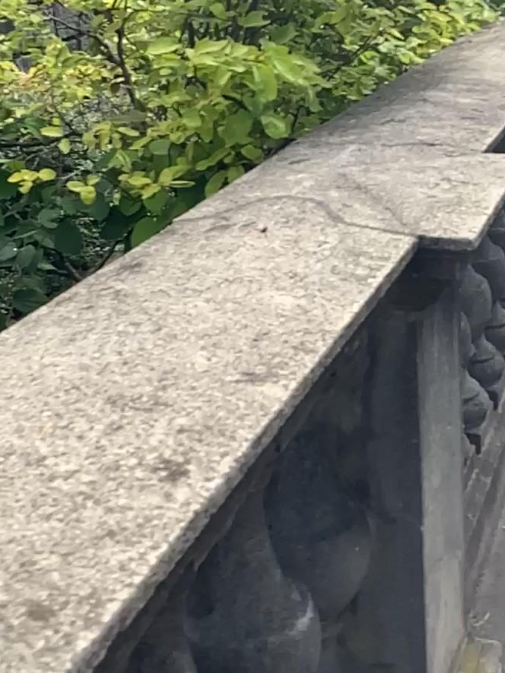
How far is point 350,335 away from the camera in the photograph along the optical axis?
1759 millimetres

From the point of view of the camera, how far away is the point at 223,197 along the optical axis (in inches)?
68.6

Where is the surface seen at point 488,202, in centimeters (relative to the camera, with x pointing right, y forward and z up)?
(34, 175, 19)

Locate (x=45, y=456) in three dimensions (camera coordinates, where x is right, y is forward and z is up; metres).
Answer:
(-0.16, 0.96, -0.09)

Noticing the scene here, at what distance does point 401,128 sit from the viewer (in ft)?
7.10

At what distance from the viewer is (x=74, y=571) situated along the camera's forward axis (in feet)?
2.70

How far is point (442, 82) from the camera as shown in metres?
2.59

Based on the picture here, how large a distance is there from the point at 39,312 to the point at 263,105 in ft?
4.18

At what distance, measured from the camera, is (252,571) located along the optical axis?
1545 millimetres

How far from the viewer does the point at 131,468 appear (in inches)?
37.5

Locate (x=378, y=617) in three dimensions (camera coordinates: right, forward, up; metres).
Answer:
(0.20, 1.96, -0.43)

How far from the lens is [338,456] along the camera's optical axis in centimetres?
176

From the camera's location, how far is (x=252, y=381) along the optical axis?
111cm
